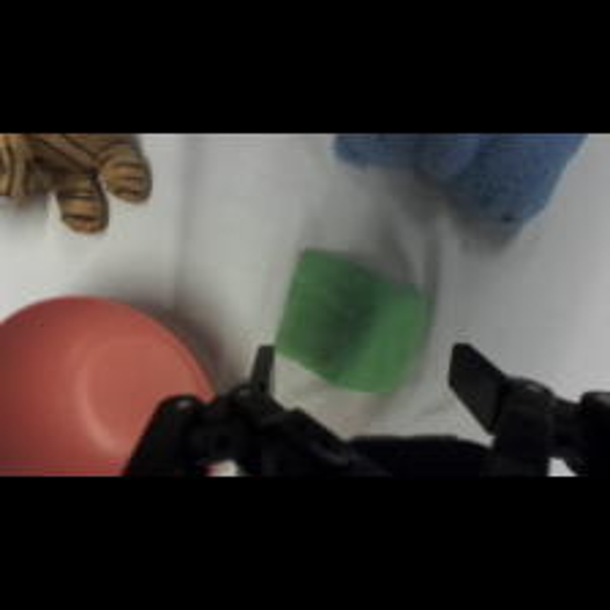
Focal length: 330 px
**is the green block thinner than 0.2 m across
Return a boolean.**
true

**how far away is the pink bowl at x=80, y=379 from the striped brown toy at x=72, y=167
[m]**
0.163

